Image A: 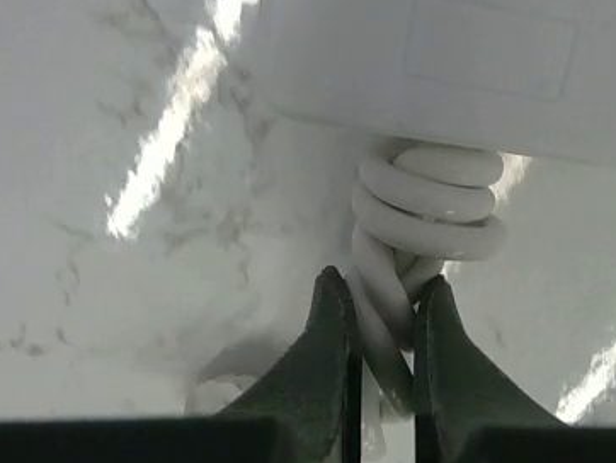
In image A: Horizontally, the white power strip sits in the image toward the right.
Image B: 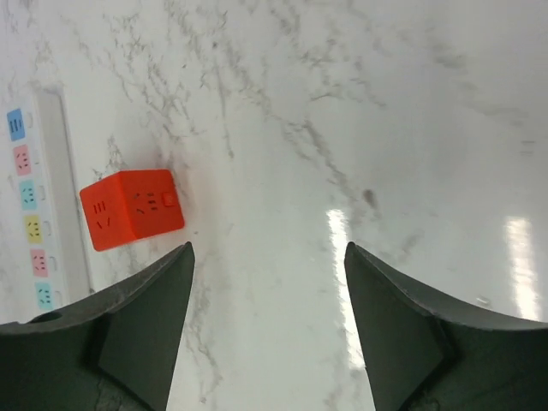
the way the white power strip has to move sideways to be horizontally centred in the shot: right.
